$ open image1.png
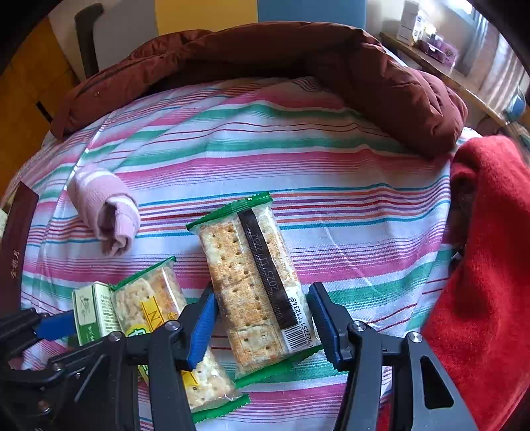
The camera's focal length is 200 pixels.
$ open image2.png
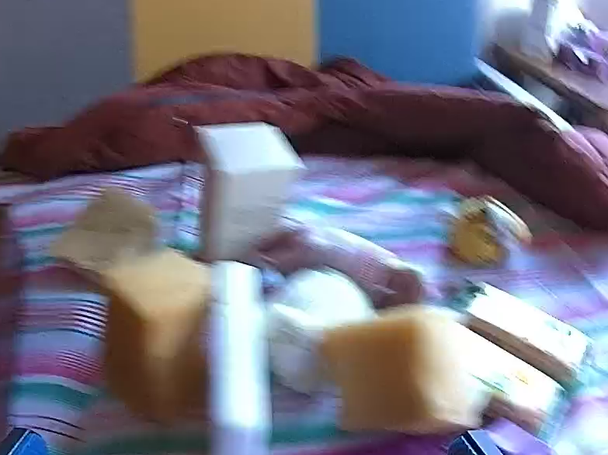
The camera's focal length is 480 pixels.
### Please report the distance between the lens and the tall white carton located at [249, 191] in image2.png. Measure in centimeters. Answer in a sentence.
The tall white carton located at [249, 191] in image2.png is at a depth of 29.0 cm.

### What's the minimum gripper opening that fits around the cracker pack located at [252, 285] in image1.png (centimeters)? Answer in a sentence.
The cracker pack located at [252, 285] in image1.png is approximately 4.5 cm in width.

